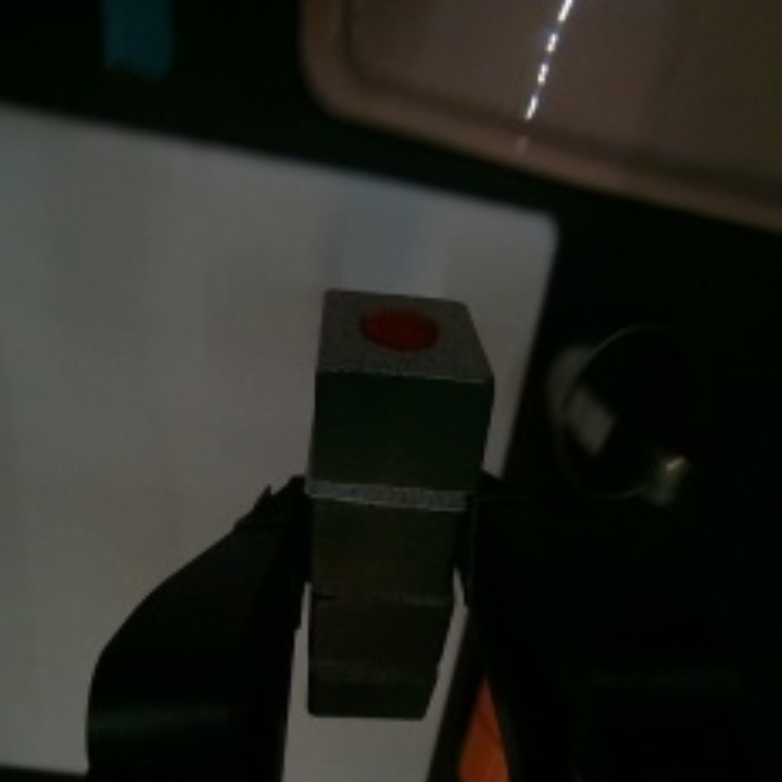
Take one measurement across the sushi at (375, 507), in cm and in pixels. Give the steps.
True span ≈ 3.5 cm
Endpoints: (314, 501), (462, 516)
Span in pixels = √((462 - 314)² + (516 - 501)²) = 149 px
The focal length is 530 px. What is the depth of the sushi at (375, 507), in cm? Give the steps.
Distance = focal length × true span / span in pixels = 530 × 3.5 / 149 = 12.4 cm
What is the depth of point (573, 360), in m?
0.23
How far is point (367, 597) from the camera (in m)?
0.14
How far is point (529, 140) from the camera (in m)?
0.20
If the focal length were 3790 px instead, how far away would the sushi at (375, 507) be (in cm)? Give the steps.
Distance = focal length × true span / span in pixels = 3790 × 3.5 / 149 = 89.0 cm
